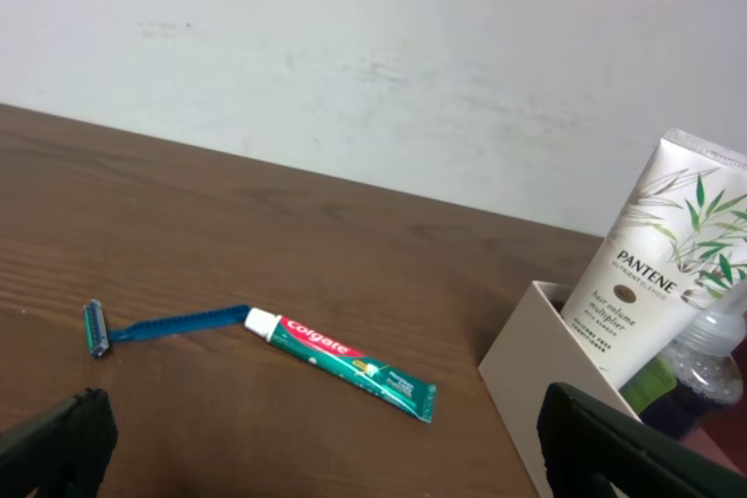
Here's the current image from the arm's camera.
The separation between the fingertips and the tube near (x=674, y=257) measures 236 millimetres.
The sideways correction needed to align the end effector with the bottle near (x=686, y=386) is 212 millimetres to the right.
The forward distance from the fingertips along the tool axis to the bottle near (x=686, y=386) is 124 millimetres.
